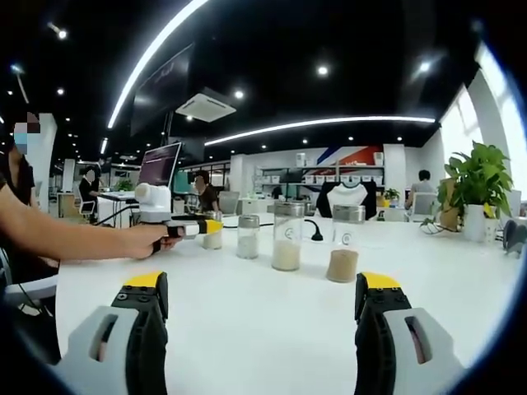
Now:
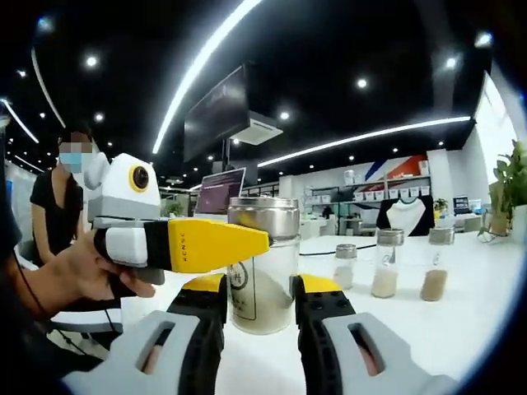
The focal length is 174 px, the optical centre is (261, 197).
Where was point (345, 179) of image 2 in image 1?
[296, 162]
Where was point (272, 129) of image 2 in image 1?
[226, 107]
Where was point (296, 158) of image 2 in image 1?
[248, 137]
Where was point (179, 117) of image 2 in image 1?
[136, 91]
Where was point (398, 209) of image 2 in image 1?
[339, 192]
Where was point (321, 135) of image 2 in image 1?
[275, 116]
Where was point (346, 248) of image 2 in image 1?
[248, 217]
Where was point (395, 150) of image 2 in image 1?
[351, 138]
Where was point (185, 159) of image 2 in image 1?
[132, 133]
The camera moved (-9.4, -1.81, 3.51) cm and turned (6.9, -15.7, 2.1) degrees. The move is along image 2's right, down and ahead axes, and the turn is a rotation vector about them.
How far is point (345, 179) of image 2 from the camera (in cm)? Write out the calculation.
Same point in image 1: (296, 162)
Lens distortion: too large to triangulate
Depth ~ 492.2 cm
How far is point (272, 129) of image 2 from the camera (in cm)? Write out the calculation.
Same point in image 1: (226, 107)
Lens distortion: too large to triangulate
Depth ~ 316.3 cm
